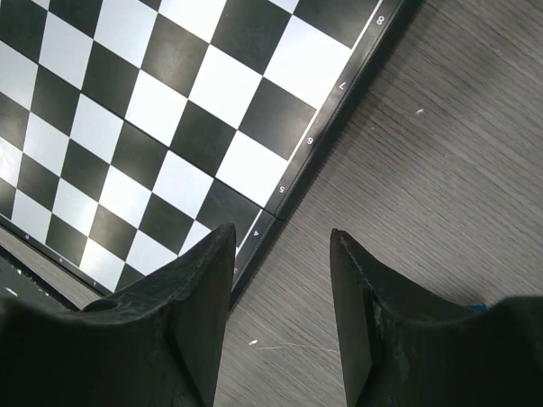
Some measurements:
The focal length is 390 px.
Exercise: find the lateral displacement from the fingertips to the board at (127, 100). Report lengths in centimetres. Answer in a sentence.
Measured sideways from the fingers, the position of the board at (127, 100) is 8.8 centimeters left.
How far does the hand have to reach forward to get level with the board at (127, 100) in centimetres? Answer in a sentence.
Projected onto the approach axis, the distance from the fingertips to the board at (127, 100) comes to 9.8 centimeters.
